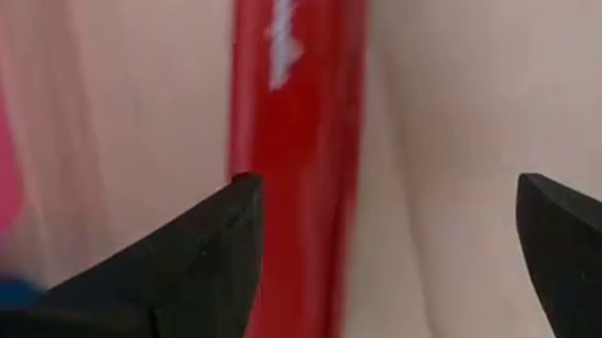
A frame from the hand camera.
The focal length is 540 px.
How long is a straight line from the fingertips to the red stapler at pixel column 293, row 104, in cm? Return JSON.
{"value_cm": 5}
